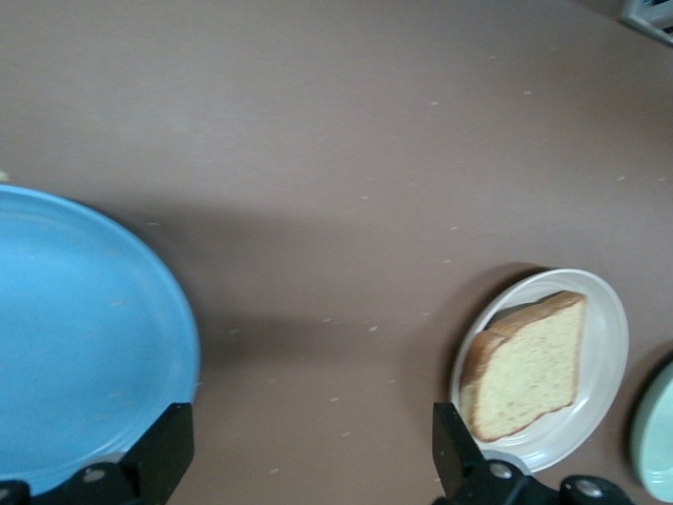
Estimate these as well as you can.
**Determine how far the end effector tips are from the plate at (99, 341).**
16.0 centimeters away.

**For the next grasp on the slice, shift left or shift right?**
It's right for the slice.

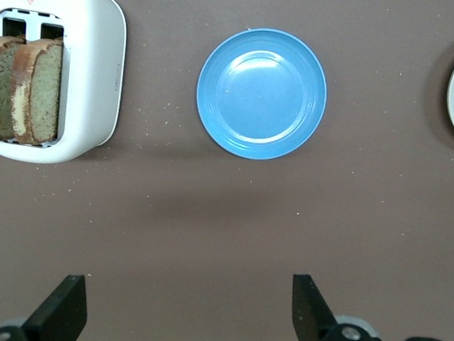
**Determine how far the end effector tips are from the blue plate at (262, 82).**
42.8 centimeters away.

**For the next grasp on the slice at (37, 67), shift left or shift right?**
It's left for the slice at (37, 67).

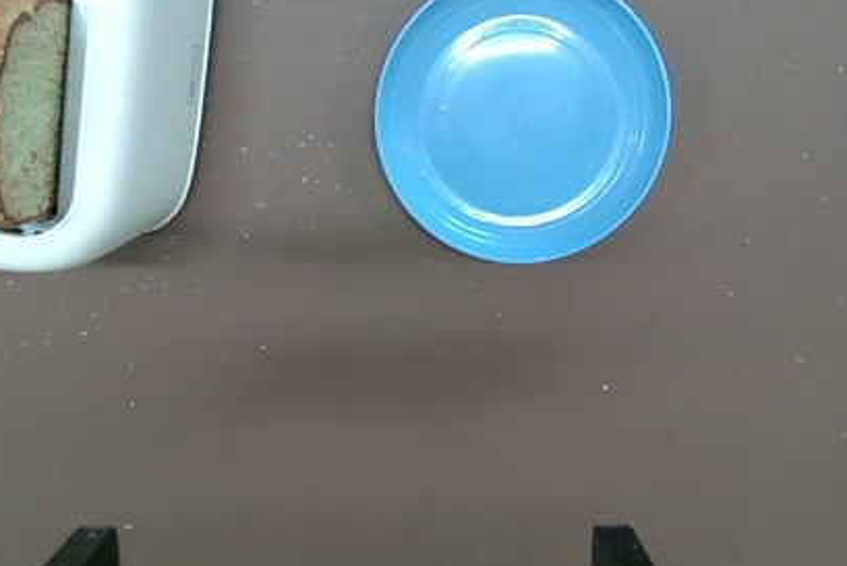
**Determine how far the end effector tips are from the blue plate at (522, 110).**
42.6 centimeters away.

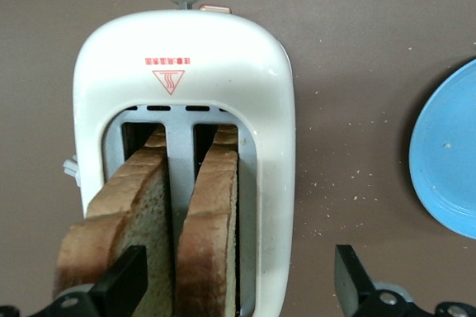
**Determine how far the end effector tips are from the blue plate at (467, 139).**
27.7 centimeters away.

